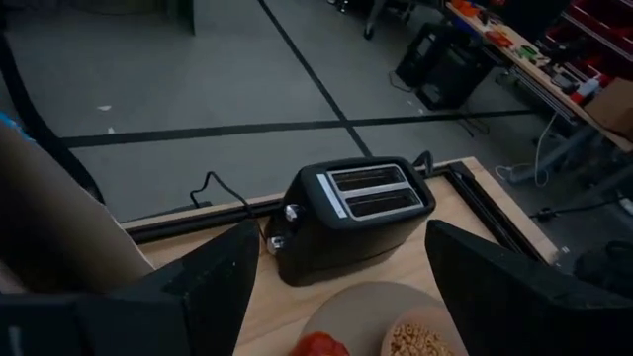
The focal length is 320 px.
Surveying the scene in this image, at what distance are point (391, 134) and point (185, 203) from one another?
170.0cm

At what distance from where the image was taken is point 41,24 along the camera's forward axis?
198.7 cm

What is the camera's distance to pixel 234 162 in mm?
1841

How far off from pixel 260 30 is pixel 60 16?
1.479m

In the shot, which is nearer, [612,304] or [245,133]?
[612,304]

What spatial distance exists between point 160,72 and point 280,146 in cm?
93.6

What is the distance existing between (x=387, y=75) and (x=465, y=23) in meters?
0.822

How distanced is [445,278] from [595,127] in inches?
111.92

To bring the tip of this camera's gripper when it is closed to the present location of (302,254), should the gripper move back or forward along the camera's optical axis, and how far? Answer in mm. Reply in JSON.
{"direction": "forward", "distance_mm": 347}

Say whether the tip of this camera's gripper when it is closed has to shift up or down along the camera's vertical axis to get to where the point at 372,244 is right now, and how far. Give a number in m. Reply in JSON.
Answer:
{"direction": "down", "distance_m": 0.076}

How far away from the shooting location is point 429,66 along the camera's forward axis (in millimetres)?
3100

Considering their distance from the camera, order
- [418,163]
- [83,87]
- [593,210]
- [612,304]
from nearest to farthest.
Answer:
[612,304] → [418,163] → [83,87] → [593,210]

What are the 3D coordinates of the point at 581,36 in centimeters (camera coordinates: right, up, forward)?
(297.9, 164.6, 359.7)

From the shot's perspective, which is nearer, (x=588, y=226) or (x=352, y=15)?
(x=588, y=226)

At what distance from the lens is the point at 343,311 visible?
0.504 meters

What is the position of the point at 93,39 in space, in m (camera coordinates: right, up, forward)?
(-1.469, 0.927, 2.067)

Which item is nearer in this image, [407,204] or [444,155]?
[407,204]

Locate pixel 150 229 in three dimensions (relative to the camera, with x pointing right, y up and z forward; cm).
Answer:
(-24.3, -7.1, 46.1)

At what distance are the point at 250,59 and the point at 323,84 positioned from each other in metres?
0.631

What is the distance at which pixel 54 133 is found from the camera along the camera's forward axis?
5.046 feet

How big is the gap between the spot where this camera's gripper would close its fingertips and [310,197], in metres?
0.319

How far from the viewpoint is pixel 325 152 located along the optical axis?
218.6cm

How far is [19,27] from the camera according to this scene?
1.904 m

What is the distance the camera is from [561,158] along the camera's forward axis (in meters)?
2.816

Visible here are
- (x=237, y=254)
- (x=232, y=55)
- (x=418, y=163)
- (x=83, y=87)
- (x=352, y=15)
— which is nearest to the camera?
(x=237, y=254)

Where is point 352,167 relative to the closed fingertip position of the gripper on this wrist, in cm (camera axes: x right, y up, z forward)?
(4.2, 4.0, 38.6)

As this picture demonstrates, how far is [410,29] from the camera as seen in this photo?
14.418 ft
